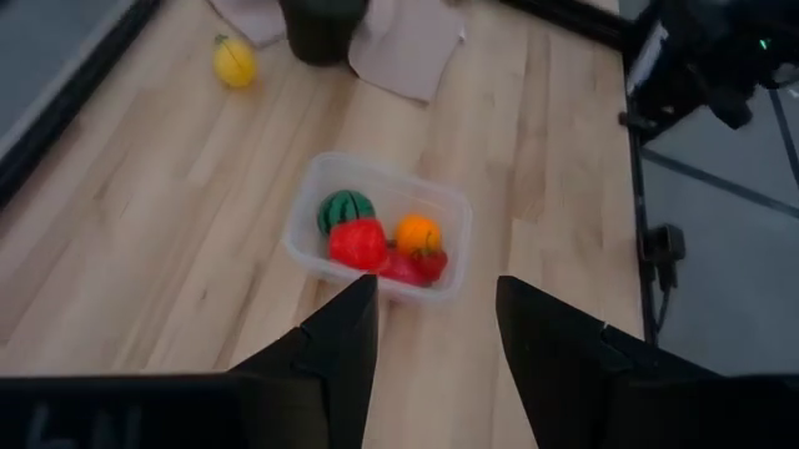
Which way in the image should the red fruit at pixel 358,248 be dragged so it ends up nearer the yellow toy fruit at pixel 234,57, left or right?
left
Would pulling the yellow toy fruit at pixel 234,57 toward the red fruit at pixel 358,248 mean dragging it to the right in the image?
yes
